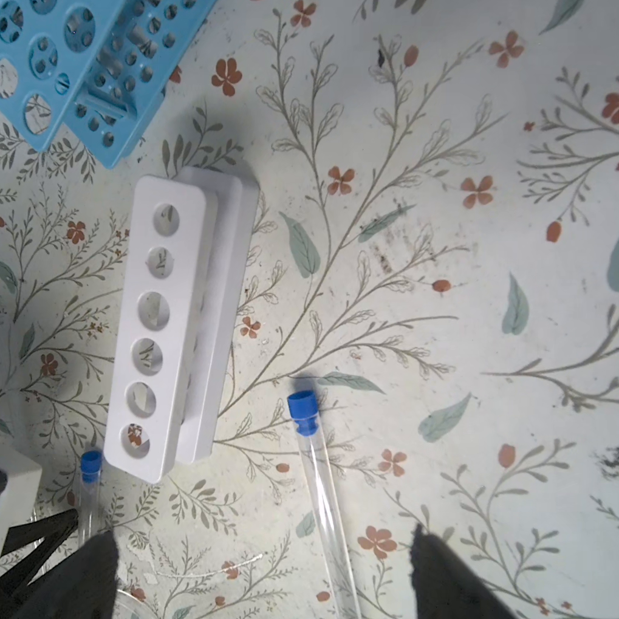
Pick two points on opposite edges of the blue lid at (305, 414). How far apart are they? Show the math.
Physical size ≈ 2.3 cm
Edge pixels: (299, 392), (311, 434)
Size in pixels = sqrt((311 - 299)^2 + (434 - 392)^2) = 44 px
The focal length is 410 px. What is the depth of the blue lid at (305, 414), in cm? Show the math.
Depth = focal length * physical size / size in pixels = 410 * 2.3 / 44 = 21.4 cm
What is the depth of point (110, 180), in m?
0.245
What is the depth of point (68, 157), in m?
0.252
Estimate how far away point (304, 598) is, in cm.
25.0
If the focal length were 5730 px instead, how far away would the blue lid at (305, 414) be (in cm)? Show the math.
Depth = focal length * physical size / size in pixels = 5730 * 2.3 / 44 = 299.5 cm
